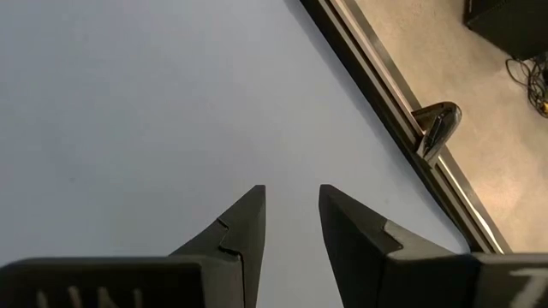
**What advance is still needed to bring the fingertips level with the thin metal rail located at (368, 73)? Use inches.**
approximately 7.3 inches

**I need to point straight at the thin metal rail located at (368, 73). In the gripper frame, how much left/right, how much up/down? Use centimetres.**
right by 8.2 centimetres, up by 3.4 centimetres

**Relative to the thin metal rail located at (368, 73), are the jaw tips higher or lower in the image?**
lower

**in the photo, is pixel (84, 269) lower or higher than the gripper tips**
lower

